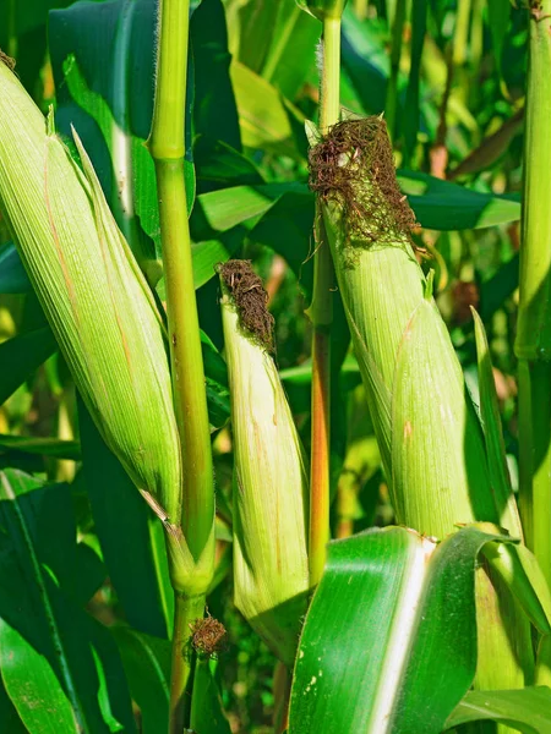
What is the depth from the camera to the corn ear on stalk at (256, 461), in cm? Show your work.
Opposite edges: (256, 272), (274, 652)
Physical size across the view ≈ 30.8 cm
Size in pixels = √((274 − 256)² + (652 − 272)²) = 380 px
Focal length ≈ 930 px
Distance = focal length × physical size ÷ size in pixels = 930 × 30.8 ÷ 380 = 75.4 cm
